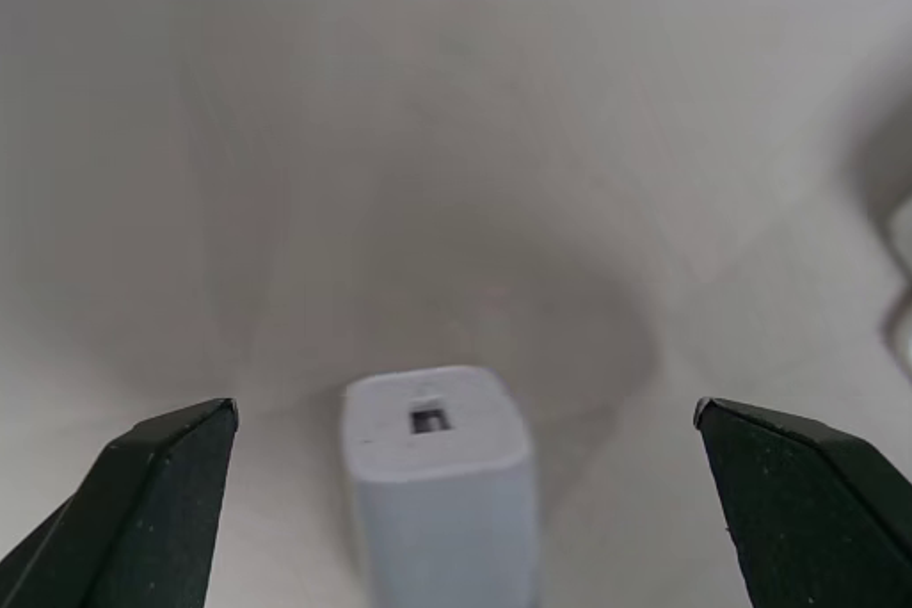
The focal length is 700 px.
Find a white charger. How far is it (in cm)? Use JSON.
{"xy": [443, 528], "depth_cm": 8.7}
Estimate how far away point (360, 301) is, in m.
0.104
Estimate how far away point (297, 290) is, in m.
0.103
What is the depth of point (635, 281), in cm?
10.5
